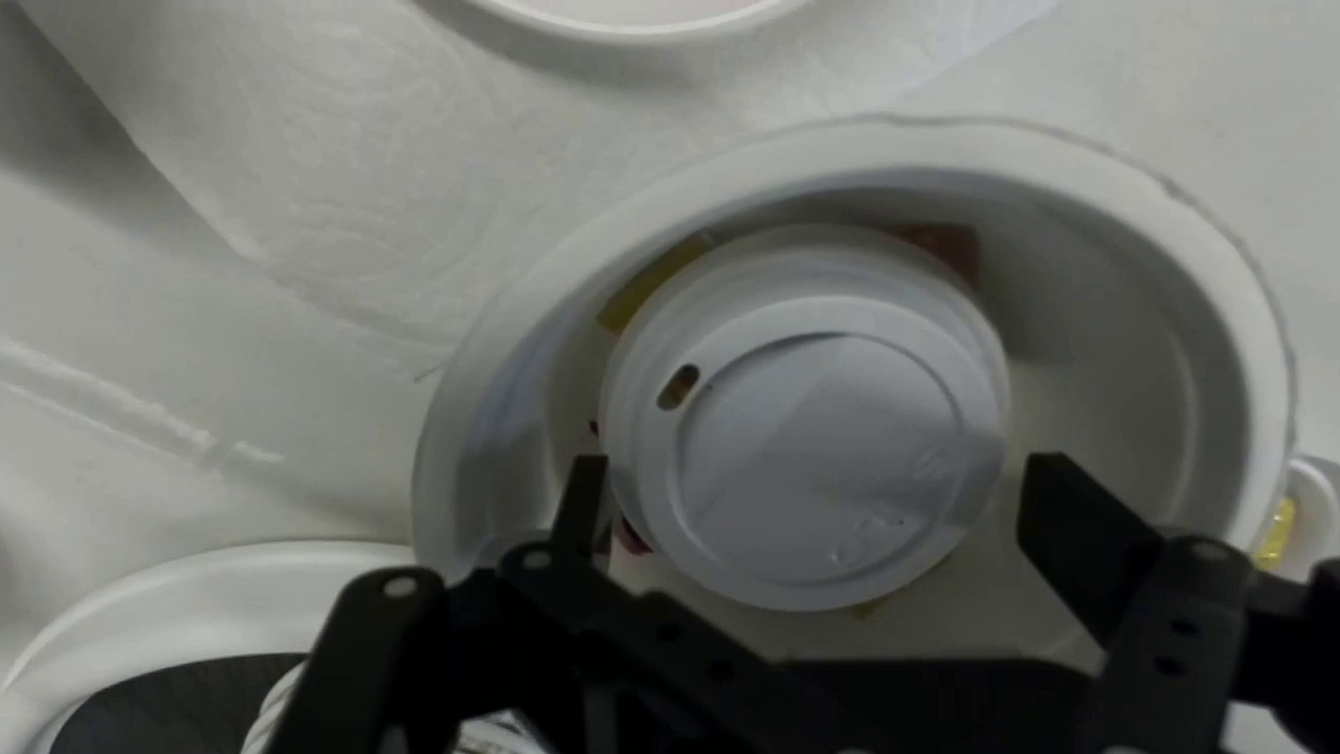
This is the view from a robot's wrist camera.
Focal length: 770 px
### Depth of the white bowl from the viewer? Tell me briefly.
Close to 10.3 centimetres.

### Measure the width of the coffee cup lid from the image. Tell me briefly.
Just about 8.3 centimetres.

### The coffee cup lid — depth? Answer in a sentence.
The coffee cup lid sits about 15.7 centimetres away.

